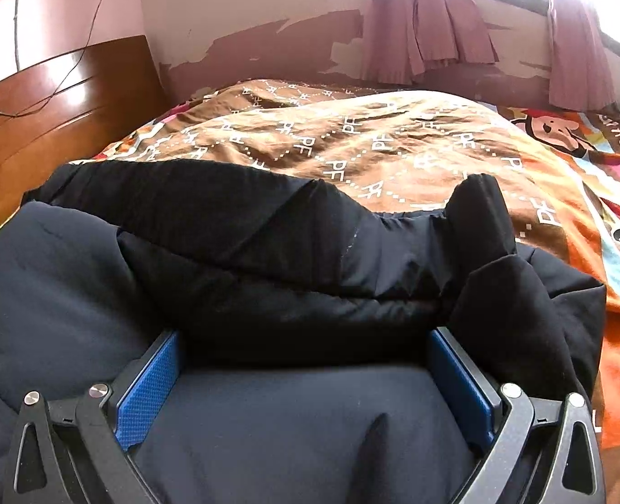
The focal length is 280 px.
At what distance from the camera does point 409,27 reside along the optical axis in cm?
64.5

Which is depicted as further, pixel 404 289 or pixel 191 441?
pixel 404 289

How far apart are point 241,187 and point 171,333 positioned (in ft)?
0.211

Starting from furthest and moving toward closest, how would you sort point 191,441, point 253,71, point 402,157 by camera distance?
point 253,71 > point 402,157 > point 191,441

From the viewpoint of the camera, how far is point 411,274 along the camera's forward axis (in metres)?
0.103

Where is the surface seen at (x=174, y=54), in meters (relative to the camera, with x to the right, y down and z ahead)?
(-0.655, -0.967, 0.994)

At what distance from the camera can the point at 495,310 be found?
8.3 cm

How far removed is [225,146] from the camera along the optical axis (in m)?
0.376

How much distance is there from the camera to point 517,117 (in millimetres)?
590

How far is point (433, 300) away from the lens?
0.104m

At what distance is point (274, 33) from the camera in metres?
0.869

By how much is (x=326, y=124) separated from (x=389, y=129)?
9.5cm

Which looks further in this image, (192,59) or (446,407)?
(192,59)

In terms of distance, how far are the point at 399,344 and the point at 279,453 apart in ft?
0.203

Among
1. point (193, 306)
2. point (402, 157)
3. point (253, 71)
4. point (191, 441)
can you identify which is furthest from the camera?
point (253, 71)

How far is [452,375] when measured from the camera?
80 mm

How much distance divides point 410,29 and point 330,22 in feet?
1.047

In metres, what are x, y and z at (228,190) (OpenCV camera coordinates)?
(-0.030, -0.023, 0.098)

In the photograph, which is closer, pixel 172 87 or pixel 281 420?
pixel 281 420

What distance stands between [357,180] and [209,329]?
242mm

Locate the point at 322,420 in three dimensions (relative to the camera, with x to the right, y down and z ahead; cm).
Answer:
(0.4, 5.3, 7.7)

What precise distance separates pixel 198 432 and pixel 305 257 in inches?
2.77

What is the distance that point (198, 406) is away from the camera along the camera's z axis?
82mm
